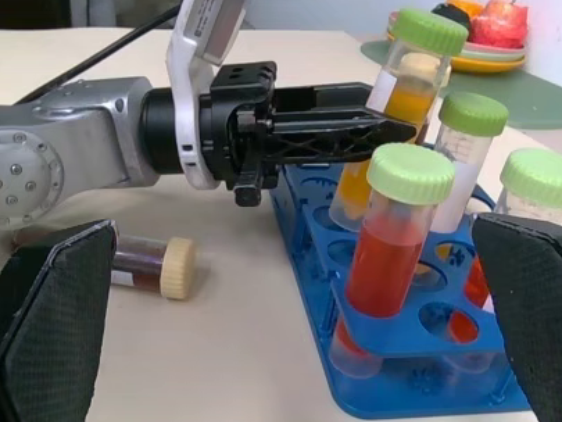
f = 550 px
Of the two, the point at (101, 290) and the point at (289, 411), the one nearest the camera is the point at (101, 290).
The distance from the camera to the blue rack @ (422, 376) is 26.4 cm.
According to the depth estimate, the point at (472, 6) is 82.0 cm from the camera.
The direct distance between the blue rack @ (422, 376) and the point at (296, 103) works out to 15.8 cm.
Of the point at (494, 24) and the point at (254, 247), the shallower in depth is the point at (254, 247).
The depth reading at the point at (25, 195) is 26.4 cm.
